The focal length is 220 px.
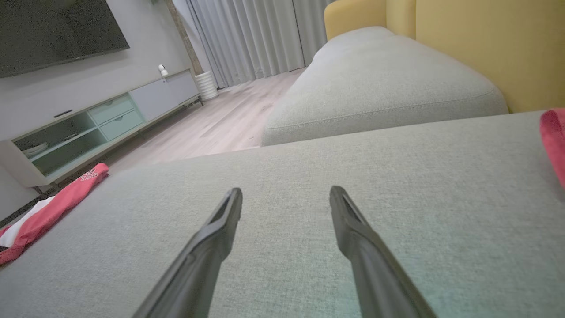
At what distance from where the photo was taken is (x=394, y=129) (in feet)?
1.010

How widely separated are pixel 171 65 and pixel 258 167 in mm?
3394

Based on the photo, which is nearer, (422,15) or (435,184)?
(435,184)

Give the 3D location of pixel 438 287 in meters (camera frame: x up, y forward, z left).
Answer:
(-0.062, 0.118, -0.087)

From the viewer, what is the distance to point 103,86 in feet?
7.013

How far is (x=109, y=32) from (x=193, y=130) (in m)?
1.367

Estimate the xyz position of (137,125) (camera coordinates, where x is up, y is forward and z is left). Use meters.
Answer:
(0.500, 2.093, 1.418)

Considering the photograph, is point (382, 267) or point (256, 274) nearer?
point (382, 267)

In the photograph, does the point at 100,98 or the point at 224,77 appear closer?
the point at 100,98

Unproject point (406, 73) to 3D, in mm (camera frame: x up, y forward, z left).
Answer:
(256, 530, -307)

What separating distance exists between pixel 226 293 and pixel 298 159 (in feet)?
0.606

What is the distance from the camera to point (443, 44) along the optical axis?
76.6cm

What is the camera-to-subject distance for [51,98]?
1.736 m

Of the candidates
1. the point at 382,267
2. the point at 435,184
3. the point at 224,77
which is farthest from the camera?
the point at 224,77

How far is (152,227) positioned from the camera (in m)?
0.244

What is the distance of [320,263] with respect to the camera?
15.0 centimetres

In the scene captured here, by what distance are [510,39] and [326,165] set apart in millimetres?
516

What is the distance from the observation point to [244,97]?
2692mm

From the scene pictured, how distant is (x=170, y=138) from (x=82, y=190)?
1.806m

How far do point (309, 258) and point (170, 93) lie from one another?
9.382 feet

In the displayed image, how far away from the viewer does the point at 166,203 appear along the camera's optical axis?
28.1cm

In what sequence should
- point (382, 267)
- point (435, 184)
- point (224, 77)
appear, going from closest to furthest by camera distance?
1. point (382, 267)
2. point (435, 184)
3. point (224, 77)

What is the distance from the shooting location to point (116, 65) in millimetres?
2258
